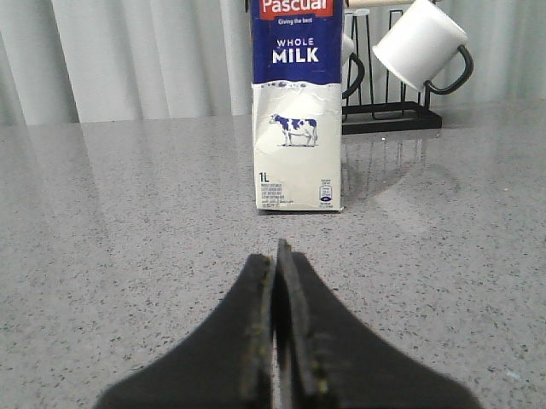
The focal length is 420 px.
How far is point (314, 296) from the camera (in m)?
0.091
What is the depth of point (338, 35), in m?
0.312
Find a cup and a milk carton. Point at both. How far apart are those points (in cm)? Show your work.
Cup: at (425, 38), depth ≈ 52.2 cm
Milk carton: at (296, 33), depth ≈ 31.6 cm
Offset across the image ≈ 18.3 cm
Depth offset = 52.2 − 31.6 = 20.6 cm
Straight-line distance = √(offset across the image² + depth offset²) = √(18.3² + 20.6²) = 27.6 cm
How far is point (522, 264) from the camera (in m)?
0.277
